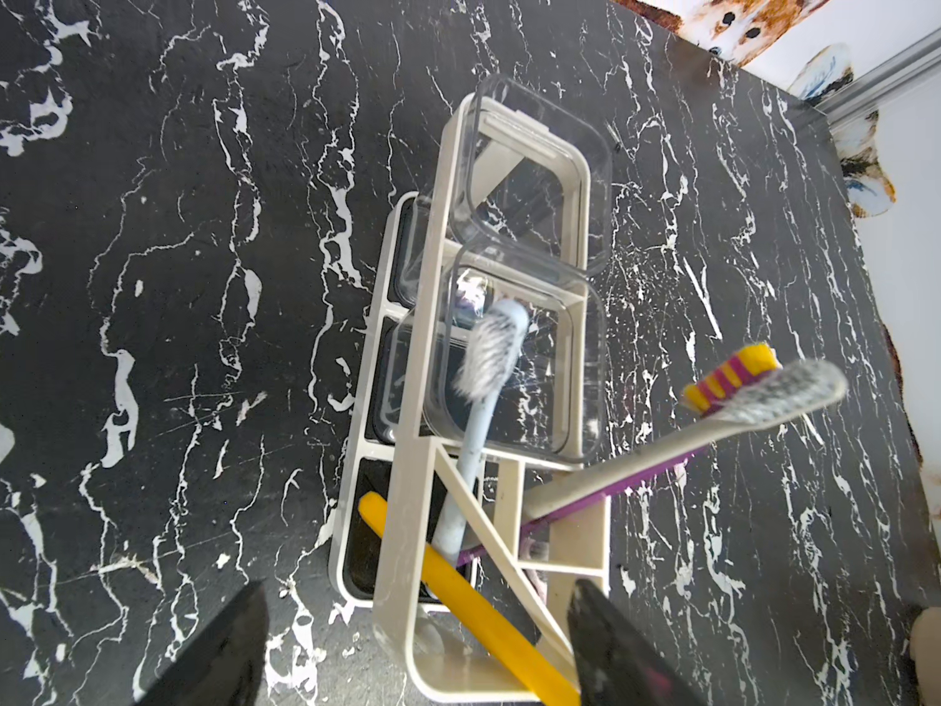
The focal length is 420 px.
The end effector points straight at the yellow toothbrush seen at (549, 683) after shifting 4 centimetres to the right and 6 centimetres down.
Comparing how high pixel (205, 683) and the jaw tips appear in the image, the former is lower.
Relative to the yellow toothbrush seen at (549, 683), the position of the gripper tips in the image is higher.
